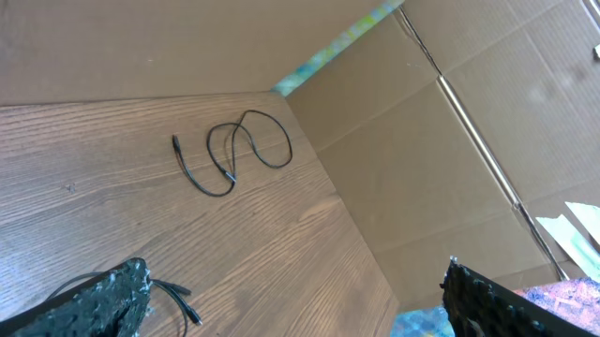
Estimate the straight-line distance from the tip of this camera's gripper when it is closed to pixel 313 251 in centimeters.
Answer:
70.8

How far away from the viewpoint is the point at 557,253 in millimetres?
752

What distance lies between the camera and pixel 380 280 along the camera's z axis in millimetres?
964

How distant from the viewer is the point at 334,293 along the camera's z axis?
766 millimetres

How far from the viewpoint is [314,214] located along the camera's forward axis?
0.852 meters

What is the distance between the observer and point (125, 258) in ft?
1.467

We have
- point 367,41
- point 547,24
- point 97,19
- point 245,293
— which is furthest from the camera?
point 367,41

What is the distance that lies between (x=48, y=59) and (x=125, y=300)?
45.1cm

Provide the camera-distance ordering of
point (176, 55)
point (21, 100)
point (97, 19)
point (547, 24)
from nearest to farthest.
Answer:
point (97, 19)
point (21, 100)
point (176, 55)
point (547, 24)

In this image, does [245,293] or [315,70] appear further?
[315,70]

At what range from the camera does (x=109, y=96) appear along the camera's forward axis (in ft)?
1.746

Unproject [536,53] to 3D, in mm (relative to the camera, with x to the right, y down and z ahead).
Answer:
(534, -261, 683)

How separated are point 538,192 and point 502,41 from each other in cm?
37.5

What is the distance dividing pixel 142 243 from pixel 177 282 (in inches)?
3.27

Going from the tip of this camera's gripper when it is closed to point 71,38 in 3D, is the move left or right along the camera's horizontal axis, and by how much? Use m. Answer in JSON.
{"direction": "left", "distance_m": 0.288}

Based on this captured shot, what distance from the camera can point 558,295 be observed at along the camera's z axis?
0.790 m

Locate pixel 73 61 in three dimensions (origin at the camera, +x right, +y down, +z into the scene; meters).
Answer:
(-0.311, -0.147, 0.413)

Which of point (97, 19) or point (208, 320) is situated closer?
point (97, 19)

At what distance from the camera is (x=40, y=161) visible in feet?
1.379

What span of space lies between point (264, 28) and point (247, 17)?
70 mm

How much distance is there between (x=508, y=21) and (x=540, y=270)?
623mm

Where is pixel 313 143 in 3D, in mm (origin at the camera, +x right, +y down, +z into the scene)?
(42, -83, 1010)

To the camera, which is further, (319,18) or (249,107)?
(249,107)

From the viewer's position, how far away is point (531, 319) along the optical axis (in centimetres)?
6.2

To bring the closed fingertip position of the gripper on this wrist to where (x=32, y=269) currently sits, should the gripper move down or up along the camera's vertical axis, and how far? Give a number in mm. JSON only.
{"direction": "down", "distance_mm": 88}

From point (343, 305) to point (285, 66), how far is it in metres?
0.656

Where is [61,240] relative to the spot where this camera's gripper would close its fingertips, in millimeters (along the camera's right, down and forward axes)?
(-316, 61, 304)
